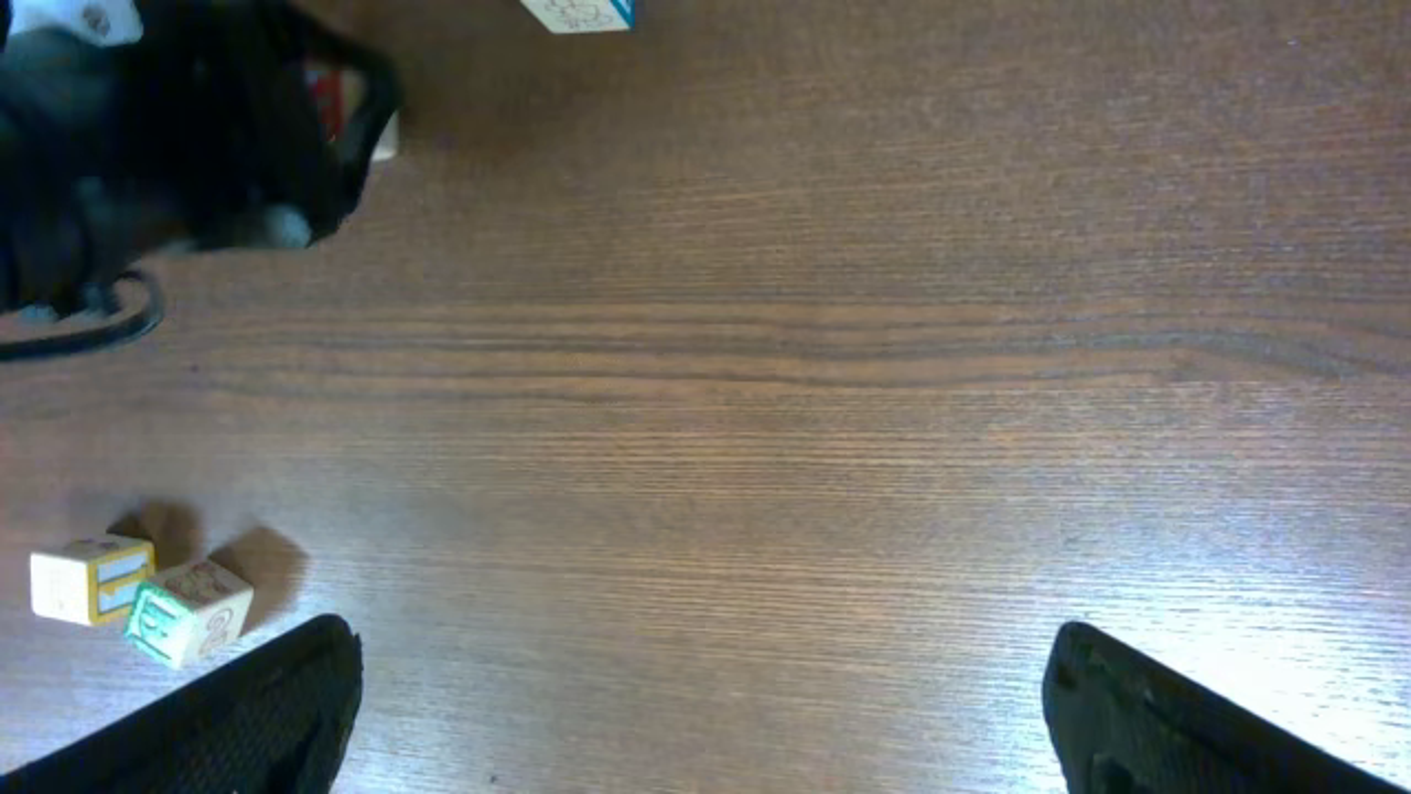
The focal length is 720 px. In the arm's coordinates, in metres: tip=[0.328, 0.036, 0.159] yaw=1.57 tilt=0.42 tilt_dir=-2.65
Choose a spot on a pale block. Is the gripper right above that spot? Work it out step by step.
Pale block: pixel (84, 576)
Going straight down, the gripper lands at: (799, 464)
Offset right in the image: about -0.297 m
Offset up in the image: about -0.055 m
Image right, in the arm's axes = (cos(yaw), sin(yaw)) = (cos(1.57), sin(1.57)) = (0.001, 1.000)
Image up, in the arm's axes = (-sin(yaw), cos(yaw)) = (-1.000, 0.001)
Move = offset right * image right + offset up * image up = -0.297 * (0.001, 1.000) + (-0.055) * (-1.000, 0.001) = (0.055, -0.297) m
New position = tip + move = (0.328, 0.036) + (0.055, -0.297) = (0.383, -0.261) m
Length of the move = sqrt(0.055^2 + (-0.297)^2) = 0.302 m
Lined up (within 0.02 m)? 0.302 >= 0.02, so no
